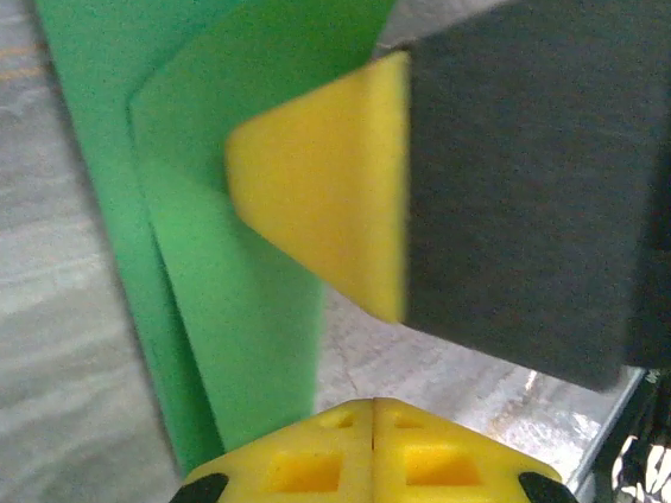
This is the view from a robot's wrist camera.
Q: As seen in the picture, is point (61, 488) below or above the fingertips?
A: Below
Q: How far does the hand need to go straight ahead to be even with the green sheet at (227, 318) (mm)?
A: Approximately 9 mm
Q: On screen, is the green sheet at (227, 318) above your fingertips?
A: Yes
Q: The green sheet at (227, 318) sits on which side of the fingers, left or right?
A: Left
